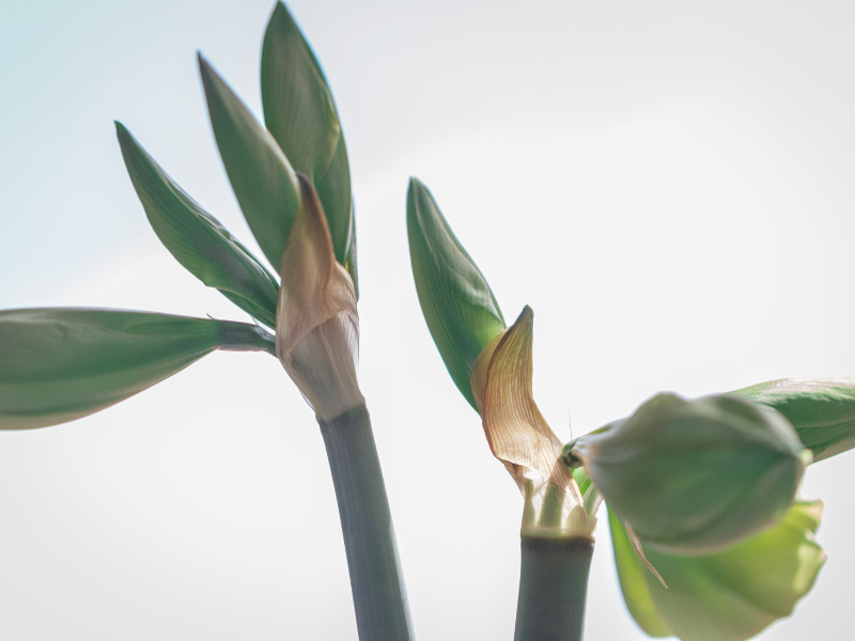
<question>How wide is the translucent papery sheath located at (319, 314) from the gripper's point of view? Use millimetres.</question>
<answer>25 mm.</answer>
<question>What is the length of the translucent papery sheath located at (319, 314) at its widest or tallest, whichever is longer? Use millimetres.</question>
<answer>78 mm.</answer>
